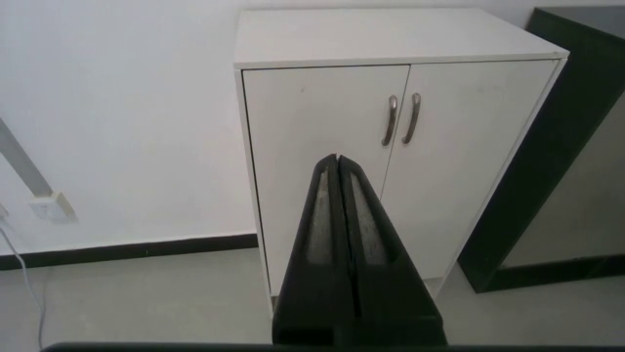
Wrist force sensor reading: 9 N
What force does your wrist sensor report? 9 N
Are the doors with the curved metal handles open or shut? Both doors are shut.
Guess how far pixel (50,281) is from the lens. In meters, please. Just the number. 1.007
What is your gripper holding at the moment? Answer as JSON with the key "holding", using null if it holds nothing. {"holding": null}
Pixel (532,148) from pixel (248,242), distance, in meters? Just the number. 0.866
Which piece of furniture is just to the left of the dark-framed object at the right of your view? The white cabinet
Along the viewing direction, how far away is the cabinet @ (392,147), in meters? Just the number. 0.590
